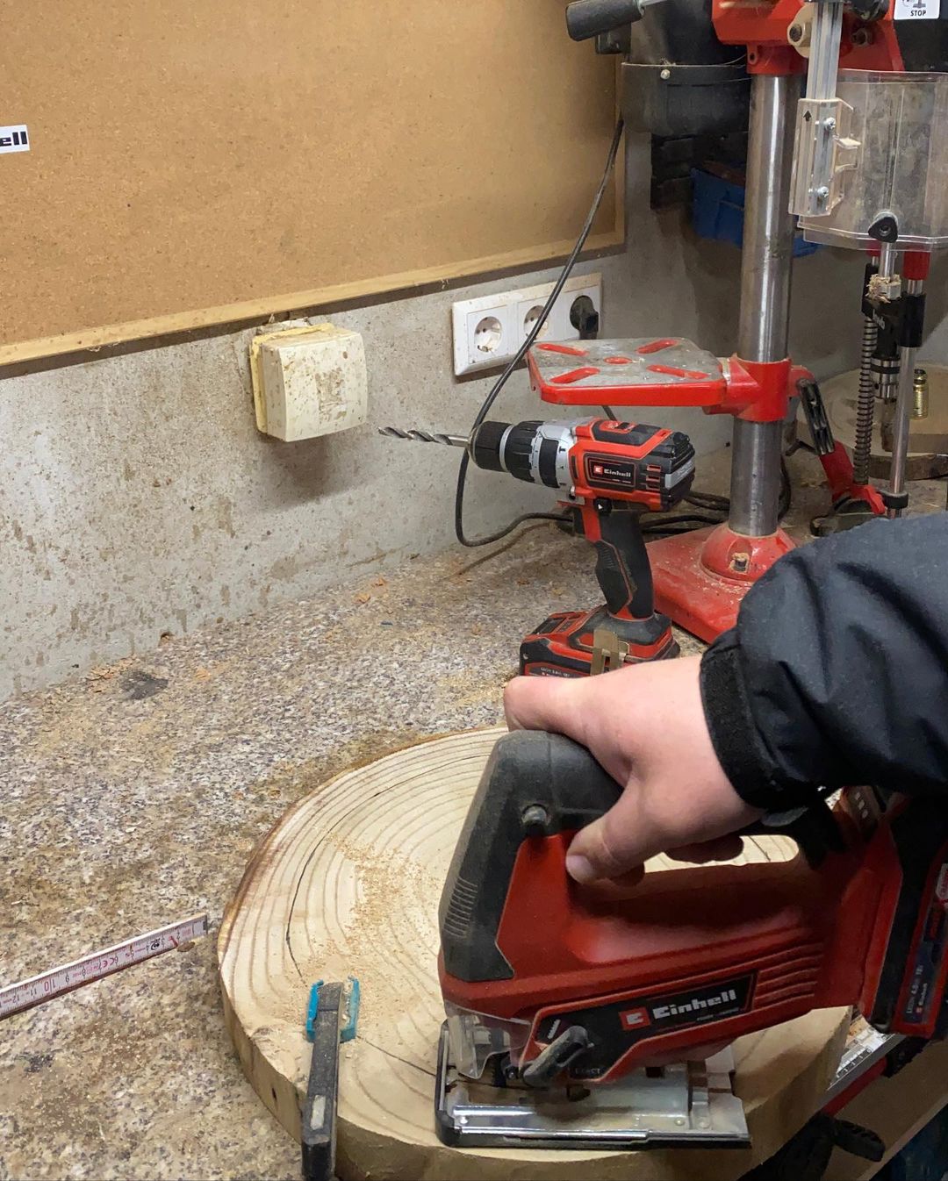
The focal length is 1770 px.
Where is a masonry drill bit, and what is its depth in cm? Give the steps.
Position in the image: (425, 436)
Opposite edges: (378, 430), (467, 442)
Size in the image = sqrt((467 - 378)^2 + (442 - 430)^2) = 90 px
Physical size ≈ 7.7 cm
Depth = focal length * physical size / size in the image = 1770 * 7.7 / 90 = 151.4 cm
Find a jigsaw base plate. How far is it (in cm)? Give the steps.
Position in the image: (596, 1113)
Opposite edges: (435, 1110), (743, 1110)
Size in the image = 743 - 435 = 308 px
Physical size ≈ 18.1 cm
Depth = focal length * physical size / size in the image = 1770 * 18.1 / 308 = 104.0 cm
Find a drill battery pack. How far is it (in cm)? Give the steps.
Position in the image: (593, 644)
Opposite edges: (520, 651), (672, 635)
Size in the image = sqrt((672 - 520)^2 + (651 - 635)^2) = 153 px
Physical size ≈ 12.4 cm
Depth = focal length * physical size / size in the image = 1770 * 12.4 / 153 = 143.5 cm
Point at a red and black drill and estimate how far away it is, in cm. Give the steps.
Position in the image: (597, 515)
Opposite edges: (569, 423), (623, 662)
Size in the image = sqrt((623 - 569)^2 + (662 - 423)^2) = 245 px
Physical size ≈ 19.7 cm
Depth = focal length * physical size / size in the image = 1770 * 19.7 / 245 = 142.3 cm
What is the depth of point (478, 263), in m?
1.57
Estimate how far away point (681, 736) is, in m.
0.95
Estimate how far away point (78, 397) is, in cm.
138.4
